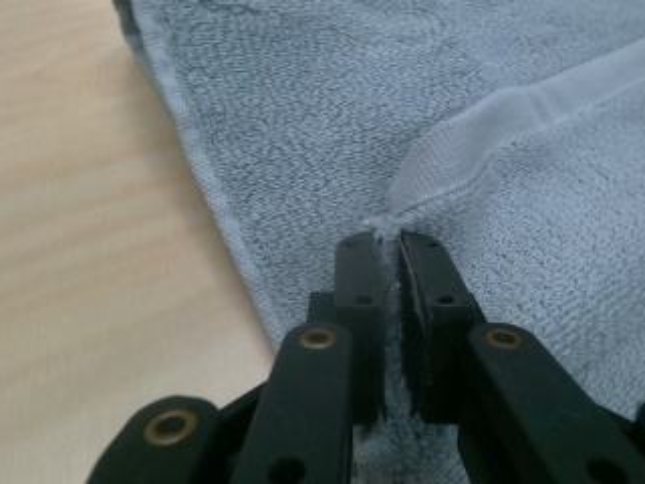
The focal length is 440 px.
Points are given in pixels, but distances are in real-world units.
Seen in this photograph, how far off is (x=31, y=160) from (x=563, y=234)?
0.533ft

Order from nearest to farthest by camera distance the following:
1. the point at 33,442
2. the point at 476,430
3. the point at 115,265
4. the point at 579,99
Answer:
the point at 476,430 → the point at 33,442 → the point at 115,265 → the point at 579,99

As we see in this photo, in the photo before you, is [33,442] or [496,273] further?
[496,273]

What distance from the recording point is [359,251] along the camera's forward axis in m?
0.10

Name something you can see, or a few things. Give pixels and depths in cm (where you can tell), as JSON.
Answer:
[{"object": "towel", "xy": [563, 251], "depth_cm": 13.0}, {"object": "woven hem band", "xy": [523, 122]}]

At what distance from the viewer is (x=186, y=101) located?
127 mm

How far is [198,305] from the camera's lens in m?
0.11

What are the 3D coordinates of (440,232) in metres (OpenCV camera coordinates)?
(0.033, -0.003, 0.120)

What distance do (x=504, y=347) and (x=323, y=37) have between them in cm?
13.5

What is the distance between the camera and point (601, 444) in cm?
4.7

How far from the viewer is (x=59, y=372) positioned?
0.345 feet

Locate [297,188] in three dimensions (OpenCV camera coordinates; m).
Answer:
(-0.007, -0.015, 0.119)

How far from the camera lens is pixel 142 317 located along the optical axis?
113 millimetres

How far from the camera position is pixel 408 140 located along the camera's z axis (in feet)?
0.46

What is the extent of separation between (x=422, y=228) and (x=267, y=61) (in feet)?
0.26

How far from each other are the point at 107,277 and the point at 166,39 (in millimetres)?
73

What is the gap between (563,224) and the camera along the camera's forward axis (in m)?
0.14

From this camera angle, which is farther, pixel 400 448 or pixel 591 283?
pixel 591 283
